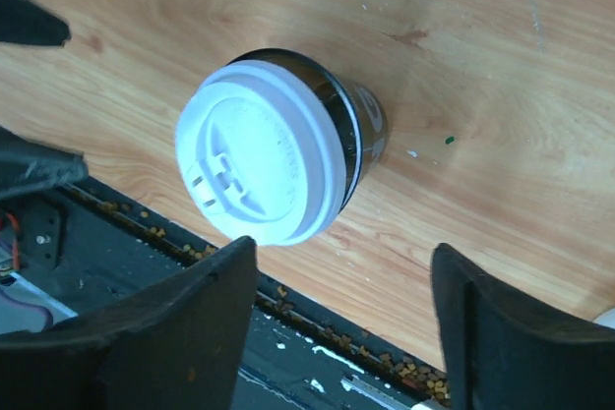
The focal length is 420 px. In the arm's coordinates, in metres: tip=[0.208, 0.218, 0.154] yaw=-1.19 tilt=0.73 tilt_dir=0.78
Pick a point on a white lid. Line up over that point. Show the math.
White lid: at (258, 142)
Where the gripper would land: (422, 180)
Error right in the image: about -0.050 m
Error up in the image: about 0.034 m
Image right, in the arm's axes = (cos(yaw), sin(yaw)) = (cos(-1.19), sin(-1.19)) = (0.372, -0.928)
Image up, in the arm's axes = (-sin(yaw), cos(yaw)) = (0.928, 0.372)
Move = error right * image right + error up * image up = -0.050 * (0.372, -0.928) + 0.034 * (0.928, 0.372) = (0.013, 0.059) m
New position = tip + move = (0.208, 0.218) + (0.013, 0.059) = (0.221, 0.277) m
Distance to move = sqrt(0.013^2 + 0.059^2) = 0.060 m
Lined up before moving (within 0.02 m)? 0.060 >= 0.02, so no
